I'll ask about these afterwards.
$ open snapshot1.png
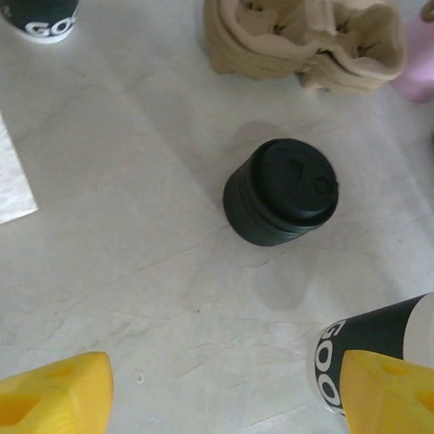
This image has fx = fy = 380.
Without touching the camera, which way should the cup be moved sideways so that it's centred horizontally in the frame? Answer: right
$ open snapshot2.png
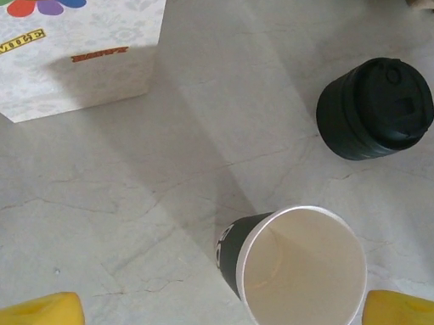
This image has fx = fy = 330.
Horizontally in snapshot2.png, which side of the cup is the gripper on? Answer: left
